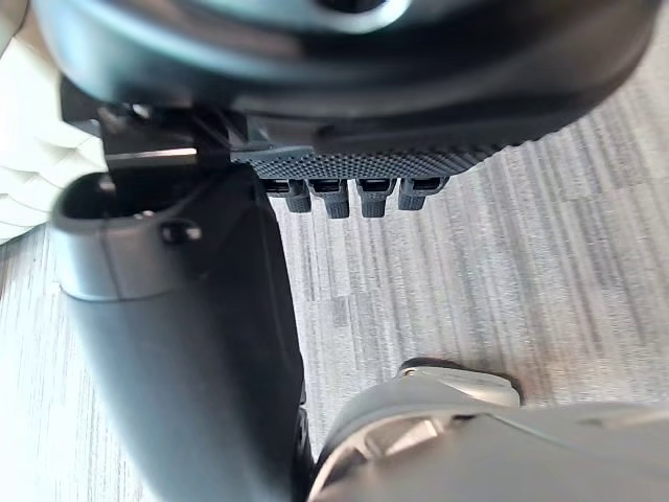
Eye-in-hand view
1. Work out how far the spot at pixel 53,364 is from the camera's viewpoint. In mm, please. A rough figure will do. Digits only.
1005
2. Work out how far the spot at pixel 290,334 is from the camera's viewpoint. In mm, please. A rough figure will do. Digits only.
61
3. Work out how far the spot at pixel 72,482 is from the camera's viewpoint. In mm, please. A rough figure will do. Digits only.
864
4. Work out how far the spot at pixel 400,423 is from the camera's viewpoint. In mm, please. A rough figure will do. Digits only.
82
5. Work out how far the spot at pixel 557,169 is from the camera's viewpoint. In mm, please. A rough figure will do. Digits only.
543
